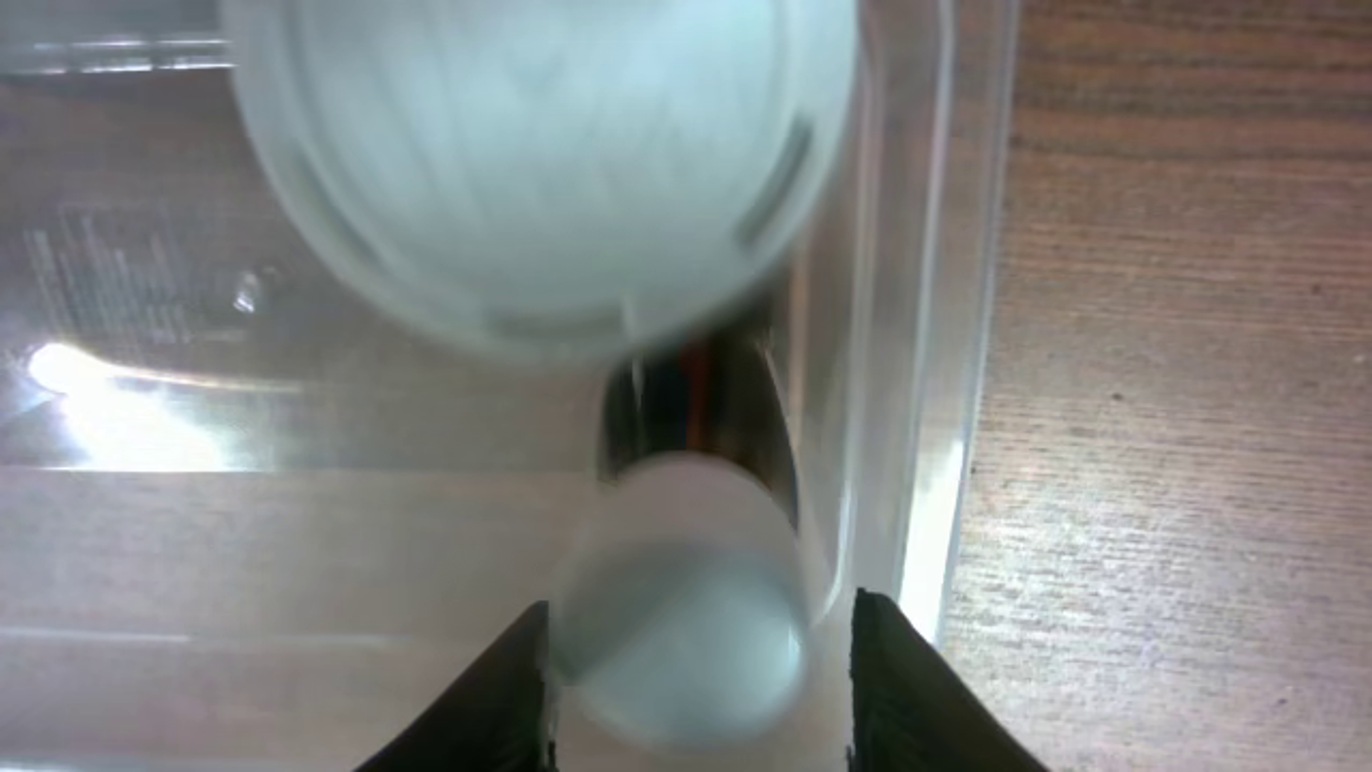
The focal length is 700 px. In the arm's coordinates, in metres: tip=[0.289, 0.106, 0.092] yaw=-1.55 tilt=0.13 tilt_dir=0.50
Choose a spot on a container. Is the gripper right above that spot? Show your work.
Container: at (303, 485)
Going straight down, the gripper lands at: (703, 393)
Offset right in the picture ≈ -0.122 m
Offset up in the picture ≈ -0.033 m
Picture right, in the arm's axes = (cos(yaw), sin(yaw)) = (cos(-1.55), sin(-1.55)) = (0.021, -1.000)
Picture up, in the arm's axes = (-sin(yaw), cos(yaw)) = (1.000, 0.021)
Move = offset right × picture right + offset up × picture up = -0.122 × (0.021, -1.000) + (-0.033) × (1.000, 0.021) = (-0.036, 0.121) m
Goal = tip + move = (0.289, 0.106) + (-0.036, 0.121) = (0.253, 0.227) m
Length of the move = √((-0.036)² + 0.121²) = 0.126 m
Lined up (within 0.02 m)? 0.126 ≥ 0.02, so no
